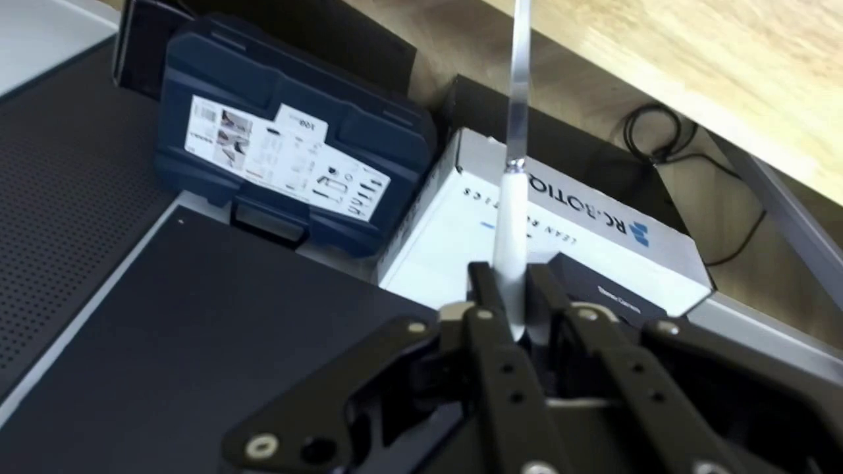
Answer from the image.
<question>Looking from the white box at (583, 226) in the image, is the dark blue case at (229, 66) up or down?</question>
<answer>Up</answer>
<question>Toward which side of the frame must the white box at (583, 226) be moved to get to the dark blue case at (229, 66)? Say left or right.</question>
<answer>Left</answer>
